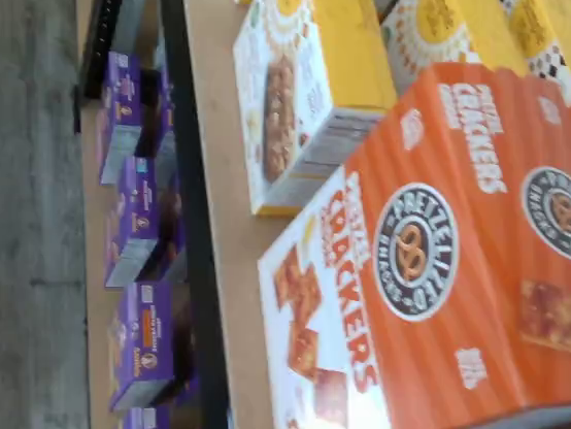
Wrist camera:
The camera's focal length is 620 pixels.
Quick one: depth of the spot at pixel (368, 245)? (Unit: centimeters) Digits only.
28.4
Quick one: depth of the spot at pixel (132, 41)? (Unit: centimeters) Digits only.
124.4
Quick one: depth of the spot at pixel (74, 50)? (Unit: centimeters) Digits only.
135.6
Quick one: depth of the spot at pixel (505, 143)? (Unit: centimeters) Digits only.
24.4
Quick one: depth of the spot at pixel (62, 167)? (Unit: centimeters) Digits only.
121.2
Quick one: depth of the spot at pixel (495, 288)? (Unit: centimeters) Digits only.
21.2
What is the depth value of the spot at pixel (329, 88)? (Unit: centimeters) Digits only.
34.1
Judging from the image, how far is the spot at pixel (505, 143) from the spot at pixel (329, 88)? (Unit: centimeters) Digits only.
12.3
